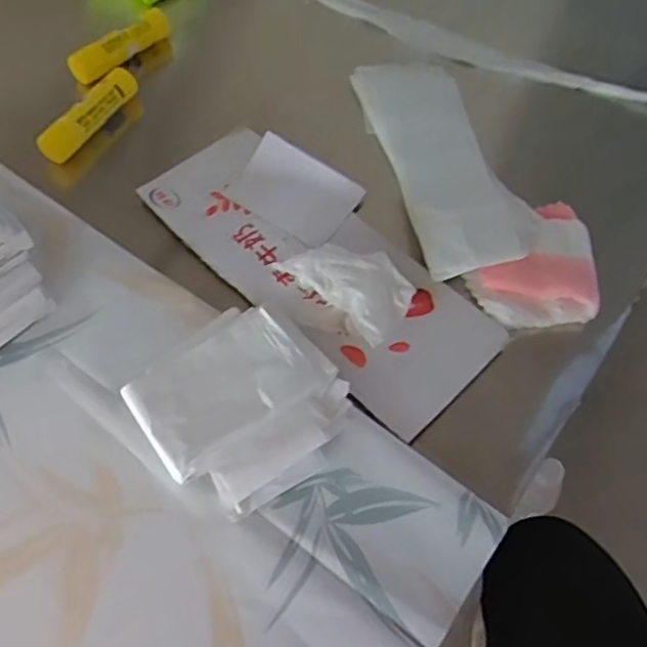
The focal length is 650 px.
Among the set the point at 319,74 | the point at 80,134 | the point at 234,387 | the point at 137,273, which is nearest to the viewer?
the point at 234,387

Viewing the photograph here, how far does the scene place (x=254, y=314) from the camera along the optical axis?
510mm

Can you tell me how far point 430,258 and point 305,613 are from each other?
0.989 feet

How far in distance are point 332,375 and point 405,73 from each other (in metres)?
0.36

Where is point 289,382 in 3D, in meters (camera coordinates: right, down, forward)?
(-0.026, 0.044, 0.483)

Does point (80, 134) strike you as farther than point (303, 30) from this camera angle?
No

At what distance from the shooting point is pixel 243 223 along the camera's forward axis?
585 mm

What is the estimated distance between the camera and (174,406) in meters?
0.47

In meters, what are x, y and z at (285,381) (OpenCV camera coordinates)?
(-0.029, 0.043, 0.483)

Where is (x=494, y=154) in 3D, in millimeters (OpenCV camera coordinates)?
(248, -245, 935)

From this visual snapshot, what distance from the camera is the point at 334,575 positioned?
0.43 metres

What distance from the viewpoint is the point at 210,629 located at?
40.9cm

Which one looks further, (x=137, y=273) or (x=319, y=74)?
(x=319, y=74)

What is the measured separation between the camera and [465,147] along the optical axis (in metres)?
0.63

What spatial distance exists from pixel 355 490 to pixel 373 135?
0.36 m

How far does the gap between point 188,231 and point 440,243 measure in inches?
8.75

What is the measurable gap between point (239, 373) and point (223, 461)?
6.7 centimetres

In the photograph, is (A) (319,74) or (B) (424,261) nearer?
(B) (424,261)

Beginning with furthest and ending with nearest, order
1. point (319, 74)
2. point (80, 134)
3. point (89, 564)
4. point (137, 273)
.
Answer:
point (319, 74), point (80, 134), point (137, 273), point (89, 564)

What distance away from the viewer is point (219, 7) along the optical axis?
2.747 ft

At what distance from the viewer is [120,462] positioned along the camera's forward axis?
18.14 inches

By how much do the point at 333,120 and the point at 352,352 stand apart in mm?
310

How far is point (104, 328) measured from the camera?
51.2cm
